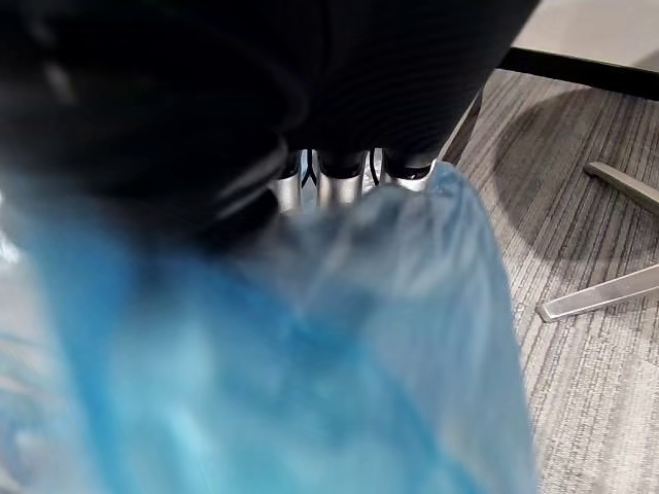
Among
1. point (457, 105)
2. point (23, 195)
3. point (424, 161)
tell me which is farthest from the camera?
point (23, 195)

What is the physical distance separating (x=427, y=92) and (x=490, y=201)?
0.492m

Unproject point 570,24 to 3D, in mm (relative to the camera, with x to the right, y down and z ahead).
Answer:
(506, -477, 606)

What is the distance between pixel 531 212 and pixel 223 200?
50.8 centimetres

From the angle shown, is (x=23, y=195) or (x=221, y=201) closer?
(x=221, y=201)

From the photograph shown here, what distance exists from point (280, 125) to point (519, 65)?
91.0 centimetres

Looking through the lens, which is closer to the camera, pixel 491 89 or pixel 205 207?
pixel 205 207

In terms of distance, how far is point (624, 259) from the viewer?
1.318 ft

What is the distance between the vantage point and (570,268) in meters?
0.405

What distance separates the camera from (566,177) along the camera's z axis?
491 mm

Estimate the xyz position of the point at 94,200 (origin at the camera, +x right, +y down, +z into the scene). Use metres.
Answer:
(-0.059, -0.016, 0.081)

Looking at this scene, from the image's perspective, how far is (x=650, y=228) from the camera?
0.423 metres

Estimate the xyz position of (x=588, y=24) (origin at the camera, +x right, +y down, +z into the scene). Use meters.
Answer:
(0.528, -0.466, 0.587)

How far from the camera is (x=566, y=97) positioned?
613 mm

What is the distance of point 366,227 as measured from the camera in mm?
171

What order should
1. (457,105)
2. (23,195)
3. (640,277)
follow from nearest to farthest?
(457,105), (23,195), (640,277)

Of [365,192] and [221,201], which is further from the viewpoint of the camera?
[365,192]

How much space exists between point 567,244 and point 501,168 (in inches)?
6.56

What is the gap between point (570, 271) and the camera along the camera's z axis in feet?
1.318

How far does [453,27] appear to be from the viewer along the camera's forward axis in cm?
4.5

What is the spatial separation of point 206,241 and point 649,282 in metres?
0.527

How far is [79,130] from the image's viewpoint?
6.0 centimetres
